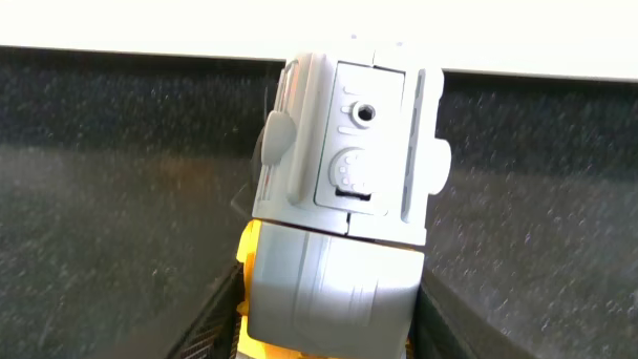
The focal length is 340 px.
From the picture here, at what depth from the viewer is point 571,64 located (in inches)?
7.19

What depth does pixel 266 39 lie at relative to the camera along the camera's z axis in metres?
0.179

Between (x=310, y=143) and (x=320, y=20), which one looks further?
(x=320, y=20)

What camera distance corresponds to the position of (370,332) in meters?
0.082

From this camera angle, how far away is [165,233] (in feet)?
0.772

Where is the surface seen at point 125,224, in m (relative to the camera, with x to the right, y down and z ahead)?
(-0.138, 0.032, 0.237)

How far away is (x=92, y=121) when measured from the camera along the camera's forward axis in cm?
26.8

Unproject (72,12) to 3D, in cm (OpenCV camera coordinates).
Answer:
(-13.7, -9.3, 18.3)

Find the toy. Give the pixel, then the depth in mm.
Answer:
(341,202), 83 mm

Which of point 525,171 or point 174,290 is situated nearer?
point 174,290

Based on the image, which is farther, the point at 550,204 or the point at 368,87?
the point at 550,204

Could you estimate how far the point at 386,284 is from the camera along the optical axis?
81 mm

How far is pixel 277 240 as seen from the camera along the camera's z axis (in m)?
0.083

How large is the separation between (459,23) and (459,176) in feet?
0.365

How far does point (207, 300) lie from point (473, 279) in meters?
0.206

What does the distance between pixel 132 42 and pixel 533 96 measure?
0.967ft

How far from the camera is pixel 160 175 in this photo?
251 millimetres

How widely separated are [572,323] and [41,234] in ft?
1.195
